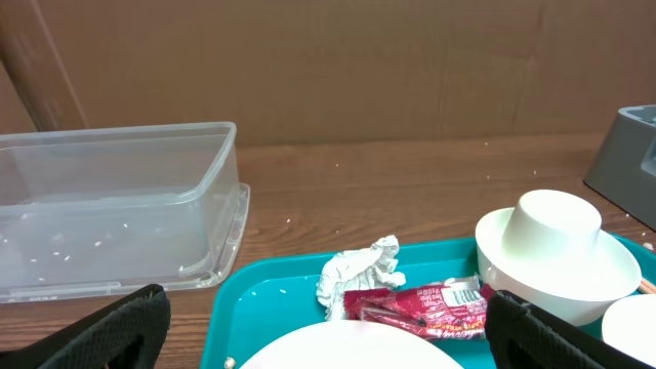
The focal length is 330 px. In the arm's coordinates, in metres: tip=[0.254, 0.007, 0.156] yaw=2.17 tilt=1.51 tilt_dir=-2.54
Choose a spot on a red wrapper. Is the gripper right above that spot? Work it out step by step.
Red wrapper: pixel (436, 311)
Where the gripper would land: below the image
Gap right in the image ≈ 0.083 m
Gap up in the image ≈ 0.116 m
Image right, in the arm's axes = (cos(yaw), sin(yaw)) = (cos(2.17), sin(2.17)) = (-0.564, 0.826)
Image up, in the arm's axes = (-sin(yaw), cos(yaw)) = (-0.826, -0.564)
Move = gap right · image right + gap up · image up = 0.083 · (-0.564, 0.826) + 0.116 · (-0.826, -0.564) = (-0.143, 0.003) m
New position = tip + move = (0.254, 0.007) + (-0.143, 0.003) = (0.111, 0.010) m
Distance to move = √((-0.143)² + 0.003²) = 0.143 m
Lined up (within 0.02 m)? 0.143 ≥ 0.02, so no
